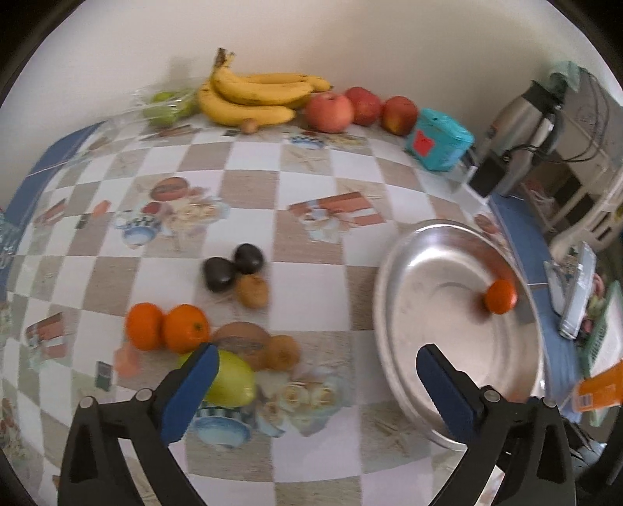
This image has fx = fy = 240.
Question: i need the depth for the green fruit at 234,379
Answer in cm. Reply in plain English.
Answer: Seen from the camera, the green fruit at 234,379 lies at a depth of 13.1 cm.

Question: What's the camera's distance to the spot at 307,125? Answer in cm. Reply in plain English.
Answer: From where the picture was taken, the spot at 307,125 is about 32.9 cm away.

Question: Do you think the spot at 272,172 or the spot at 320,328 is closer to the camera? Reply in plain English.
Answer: In the comparison between the spot at 272,172 and the spot at 320,328, the closer to the camera is the spot at 320,328.

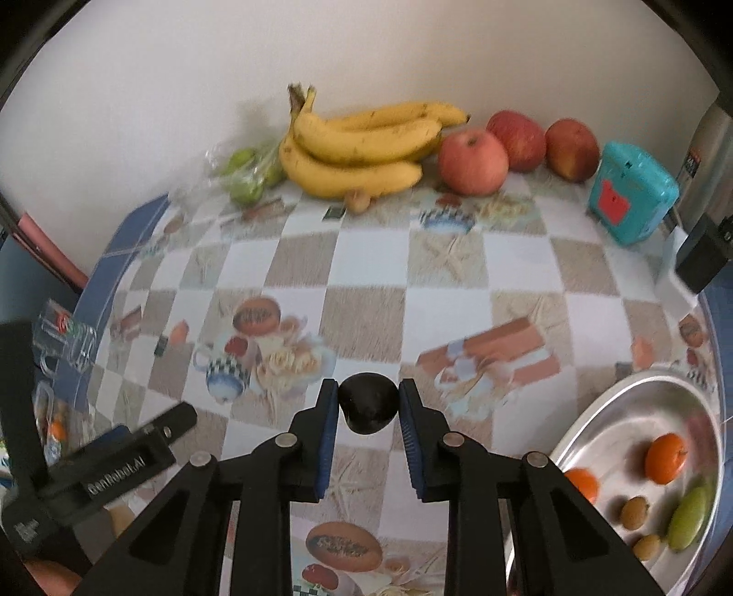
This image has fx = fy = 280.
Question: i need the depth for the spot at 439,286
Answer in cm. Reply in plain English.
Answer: Seen from the camera, the spot at 439,286 lies at a depth of 21.4 cm.

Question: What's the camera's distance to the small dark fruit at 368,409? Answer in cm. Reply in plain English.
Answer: From where the picture was taken, the small dark fruit at 368,409 is about 11.0 cm away.

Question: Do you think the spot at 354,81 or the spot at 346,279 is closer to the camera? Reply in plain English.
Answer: In the comparison between the spot at 354,81 and the spot at 346,279, the closer to the camera is the spot at 346,279.

